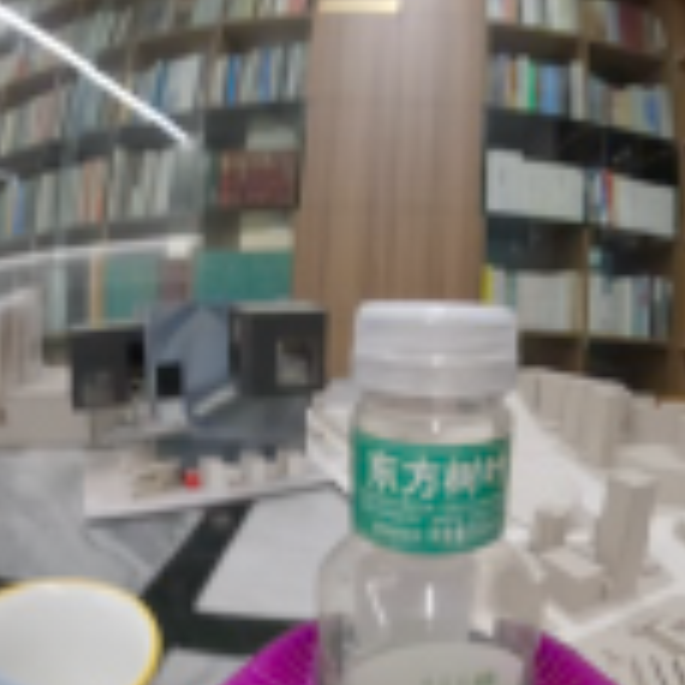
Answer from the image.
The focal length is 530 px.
**Estimate the distance from the camera to the spot at pixel (183, 543). Answer in inches. Answer in JSON.**
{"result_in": 17.2}

**Work out whether the spot at pixel (201, 309) or the spot at pixel (405, 21) is the more distant one. Answer in JSON.**
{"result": "spot at pixel (405, 21)"}

**Could you estimate how far the spot at pixel (447, 429) is from the camera, in inches? Answer in JSON.**
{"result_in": 3.9}

**what depth is the spot at pixel (597, 591) at
Answer in inches. Answer in JSON.**
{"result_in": 12.1}

**Distance of the spot at pixel (405, 21) relative to the spot at pixel (183, 543), in inches? Answer in JSON.**
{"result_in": 92.1}

